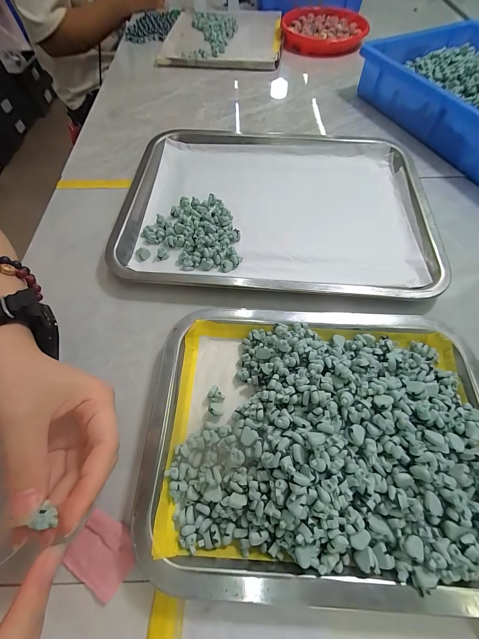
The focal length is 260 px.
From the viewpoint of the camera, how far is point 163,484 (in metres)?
0.181

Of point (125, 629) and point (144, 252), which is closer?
point (125, 629)

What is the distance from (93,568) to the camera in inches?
6.67

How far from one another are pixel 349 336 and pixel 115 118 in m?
0.512

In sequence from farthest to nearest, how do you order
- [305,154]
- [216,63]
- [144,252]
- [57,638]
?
[216,63] > [305,154] > [144,252] > [57,638]

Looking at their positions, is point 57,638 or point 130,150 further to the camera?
point 130,150

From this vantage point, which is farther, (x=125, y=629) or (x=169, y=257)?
(x=169, y=257)

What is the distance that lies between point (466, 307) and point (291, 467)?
24.7cm

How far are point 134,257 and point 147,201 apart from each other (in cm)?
9.1

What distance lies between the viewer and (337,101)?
1.551 ft

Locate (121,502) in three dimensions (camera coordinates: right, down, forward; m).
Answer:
(-0.084, 0.131, 0.185)

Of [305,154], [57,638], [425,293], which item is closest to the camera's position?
[57,638]

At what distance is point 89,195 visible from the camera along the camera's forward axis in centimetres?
34.9

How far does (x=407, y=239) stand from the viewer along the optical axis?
0.296 meters

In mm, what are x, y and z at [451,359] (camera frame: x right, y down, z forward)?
(185, 35, 227)

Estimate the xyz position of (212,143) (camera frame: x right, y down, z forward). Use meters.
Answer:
(-0.039, -0.257, 0.378)

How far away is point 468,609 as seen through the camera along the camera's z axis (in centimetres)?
14.7

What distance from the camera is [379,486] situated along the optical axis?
168mm

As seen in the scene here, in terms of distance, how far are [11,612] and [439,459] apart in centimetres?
23.6

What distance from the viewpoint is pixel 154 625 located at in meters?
0.157

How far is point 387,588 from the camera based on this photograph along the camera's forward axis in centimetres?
15.2

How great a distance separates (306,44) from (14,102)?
2373mm

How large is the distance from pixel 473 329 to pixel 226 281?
24.6cm
